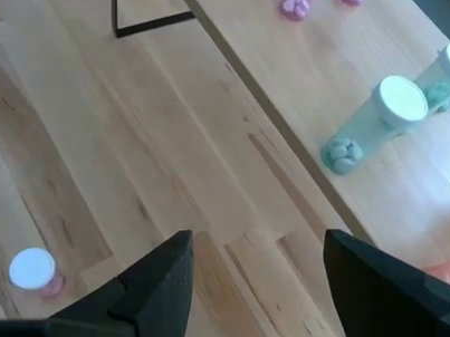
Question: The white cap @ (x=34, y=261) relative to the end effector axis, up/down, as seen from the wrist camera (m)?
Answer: Around 0.074 meters down, I think.

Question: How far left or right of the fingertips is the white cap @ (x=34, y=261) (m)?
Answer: It comes to 0.138 meters left.

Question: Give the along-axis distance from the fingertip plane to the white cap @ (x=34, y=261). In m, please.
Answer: About 0.104 meters.

